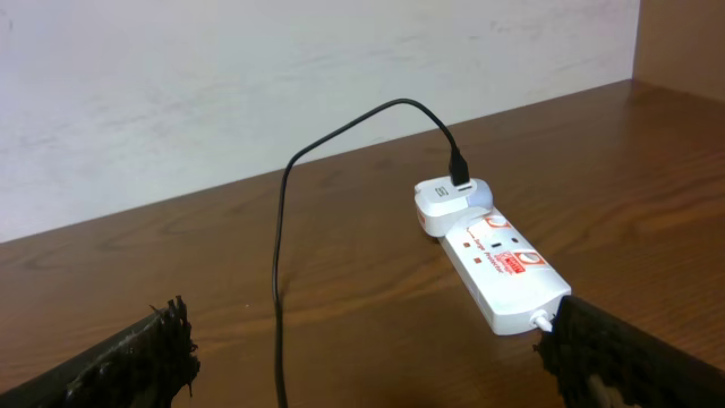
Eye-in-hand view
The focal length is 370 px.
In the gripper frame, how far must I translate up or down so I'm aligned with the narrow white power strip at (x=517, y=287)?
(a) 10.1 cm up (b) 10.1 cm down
b
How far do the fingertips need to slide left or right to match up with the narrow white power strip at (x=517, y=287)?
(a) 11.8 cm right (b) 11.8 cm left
a
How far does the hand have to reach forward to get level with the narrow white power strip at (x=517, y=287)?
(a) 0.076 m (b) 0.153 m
b
